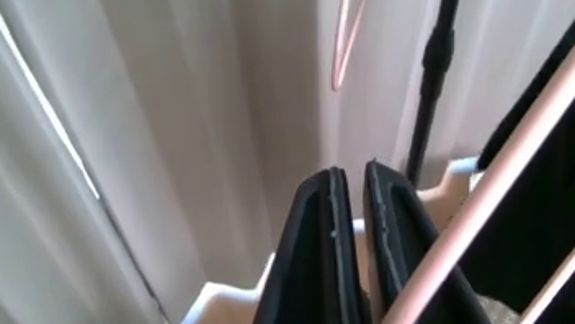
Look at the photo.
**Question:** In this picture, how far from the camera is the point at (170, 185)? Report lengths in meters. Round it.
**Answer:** I'd estimate 0.95 metres.

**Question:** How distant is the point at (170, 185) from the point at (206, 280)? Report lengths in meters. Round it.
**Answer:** About 0.35 metres apart.

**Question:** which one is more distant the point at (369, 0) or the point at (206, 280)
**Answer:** The point at (206, 280) lies farther out.

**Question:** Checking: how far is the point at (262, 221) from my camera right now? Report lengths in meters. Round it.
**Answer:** 1.15 metres from the camera.

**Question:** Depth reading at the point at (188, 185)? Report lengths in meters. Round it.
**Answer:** 0.97 metres from the camera.

